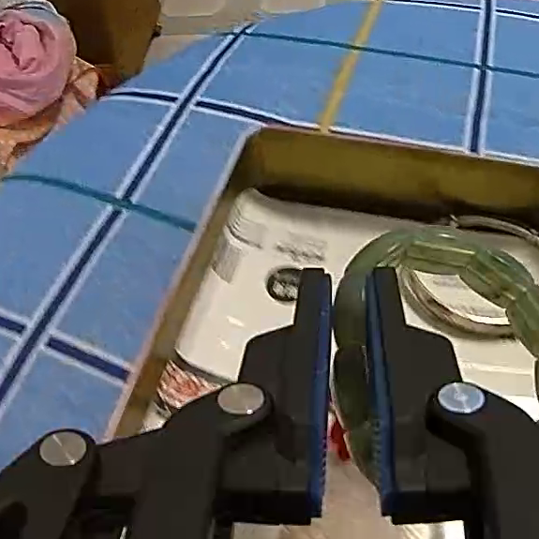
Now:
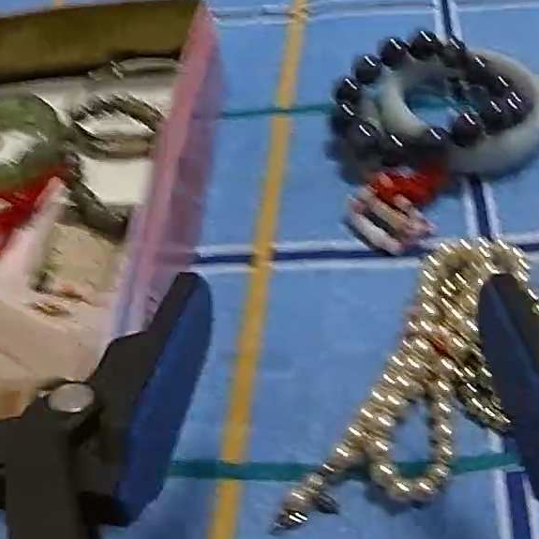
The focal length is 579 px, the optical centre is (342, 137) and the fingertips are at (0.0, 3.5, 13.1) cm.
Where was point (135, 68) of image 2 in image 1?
[470, 224]
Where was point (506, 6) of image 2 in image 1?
out of view
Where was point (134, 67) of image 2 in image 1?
[470, 223]
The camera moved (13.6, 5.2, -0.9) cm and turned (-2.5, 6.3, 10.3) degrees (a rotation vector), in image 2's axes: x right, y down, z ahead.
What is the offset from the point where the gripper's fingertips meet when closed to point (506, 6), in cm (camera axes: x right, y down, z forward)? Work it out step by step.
Match in image 1: out of view, so can't triangulate
Depth ≈ 29.9 cm
Right of the camera ≈ 8.9 cm
Down from the camera ≈ -7.1 cm
From the fingertips = (right, down, depth) - fingertips = (8.9, -7.1, 29.9) - (0.0, 3.5, 13.1) = (8.9, -10.6, 16.8) cm
Would the fingertips close on that exact spot? no
